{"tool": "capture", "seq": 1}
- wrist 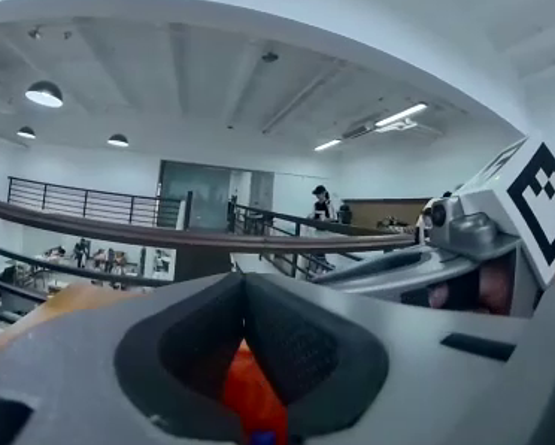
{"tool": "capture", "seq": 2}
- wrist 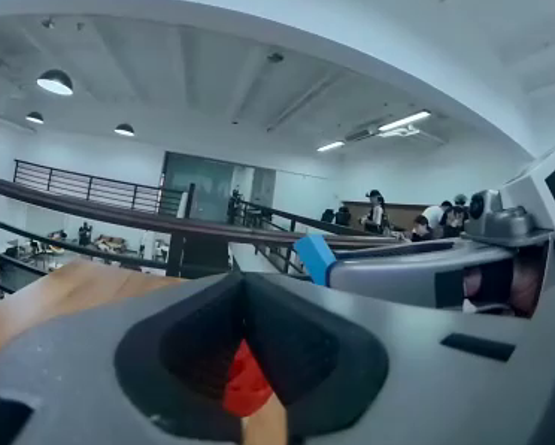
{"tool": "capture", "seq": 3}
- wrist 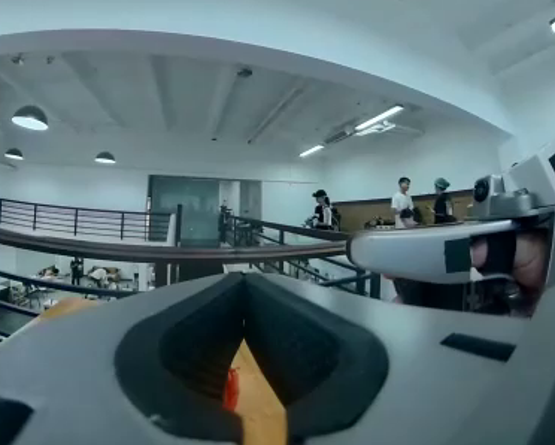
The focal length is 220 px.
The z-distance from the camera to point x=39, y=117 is 67.9 inches.
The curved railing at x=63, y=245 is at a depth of 32.9 inches.
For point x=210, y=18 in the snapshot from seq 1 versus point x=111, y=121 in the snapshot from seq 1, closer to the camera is point x=210, y=18 in the snapshot from seq 1.
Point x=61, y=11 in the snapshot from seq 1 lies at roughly 22.1 inches from the camera.
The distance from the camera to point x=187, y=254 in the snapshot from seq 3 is 42.3 inches.
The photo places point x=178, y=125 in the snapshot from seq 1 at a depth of 212.2 inches.
